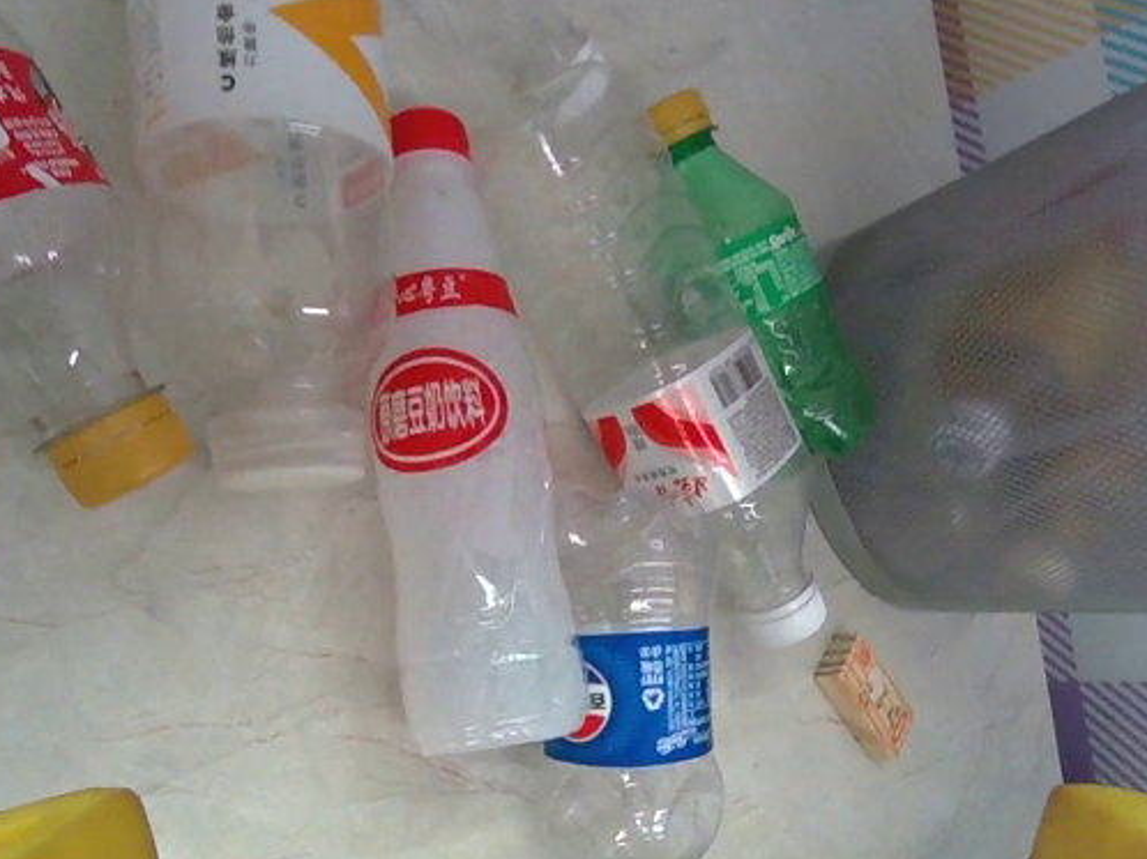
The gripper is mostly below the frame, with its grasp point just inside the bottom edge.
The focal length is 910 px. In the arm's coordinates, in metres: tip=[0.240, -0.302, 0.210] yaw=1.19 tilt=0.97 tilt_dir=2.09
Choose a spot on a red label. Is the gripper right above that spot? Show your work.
Red label: at (438, 399)
Where the gripper would land: (93, 770)
Gap right in the picture ≈ 0.067 m
Gap up in the picture ≈ 0.102 m
Picture right, in the arm's axes = (cos(yaw), sin(yaw)) = (cos(1.19), sin(1.19)) = (0.372, 0.928)
Picture up, in the arm's axes = (-sin(yaw), cos(yaw)) = (-0.928, 0.372)
Move = gap right × picture right + gap up × picture up = 0.067 × (0.372, 0.928) + 0.102 × (-0.928, 0.372) = (-0.070, 0.100) m
Goal = tip + move = (0.240, -0.302) + (-0.070, 0.100) = (0.170, -0.202) m
Distance to move = √((-0.070)² + 0.100²) = 0.122 m
Lined up (within 0.02 m)? 0.122 ≥ 0.02, so no
